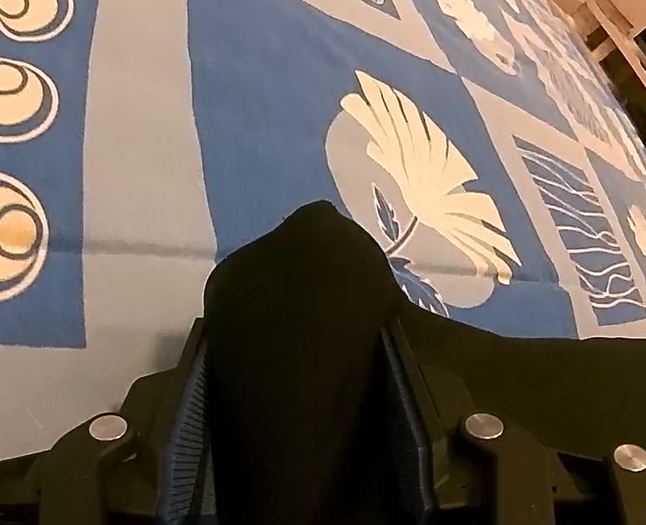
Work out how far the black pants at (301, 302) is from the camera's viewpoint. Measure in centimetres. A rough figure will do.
Roughly 11 centimetres from the viewpoint.
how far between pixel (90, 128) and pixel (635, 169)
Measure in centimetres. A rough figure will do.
Roughly 79 centimetres.
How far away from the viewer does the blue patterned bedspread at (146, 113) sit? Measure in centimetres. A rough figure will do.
It's 16 centimetres away.
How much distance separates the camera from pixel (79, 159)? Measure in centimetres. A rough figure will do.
Pixel (79, 159) sits about 14 centimetres away.
